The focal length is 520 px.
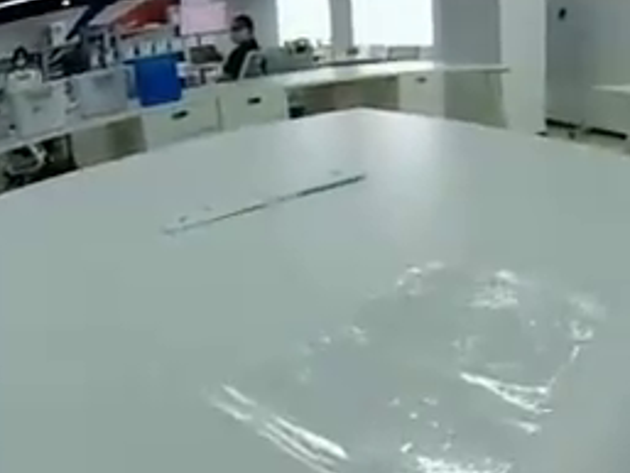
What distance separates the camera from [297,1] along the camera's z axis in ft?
22.586

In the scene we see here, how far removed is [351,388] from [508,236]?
27.6cm

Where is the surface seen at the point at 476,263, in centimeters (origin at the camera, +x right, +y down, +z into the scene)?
(14.5, 2.3, 45.2)

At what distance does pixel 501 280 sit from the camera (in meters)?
0.416

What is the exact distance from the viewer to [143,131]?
273.1 cm

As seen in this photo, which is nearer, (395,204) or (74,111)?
(395,204)

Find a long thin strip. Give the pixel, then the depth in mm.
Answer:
(265, 202), 682 mm

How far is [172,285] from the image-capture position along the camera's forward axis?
47.6 centimetres

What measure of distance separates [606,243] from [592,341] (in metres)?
0.191

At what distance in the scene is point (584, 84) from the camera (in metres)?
4.643

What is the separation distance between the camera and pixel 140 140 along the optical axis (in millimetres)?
2806

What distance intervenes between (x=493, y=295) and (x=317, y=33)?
7104 mm

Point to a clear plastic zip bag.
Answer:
[420,378]

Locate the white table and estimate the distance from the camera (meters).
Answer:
(64, 329), 0.416 meters

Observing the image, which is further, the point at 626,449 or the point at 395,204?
the point at 395,204

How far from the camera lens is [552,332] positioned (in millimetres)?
335

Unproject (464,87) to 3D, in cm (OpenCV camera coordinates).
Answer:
(135.0, -140.6, 455.5)

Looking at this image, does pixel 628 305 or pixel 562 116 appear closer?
pixel 628 305

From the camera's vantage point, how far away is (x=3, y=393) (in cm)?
33.1

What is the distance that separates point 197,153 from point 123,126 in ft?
7.143
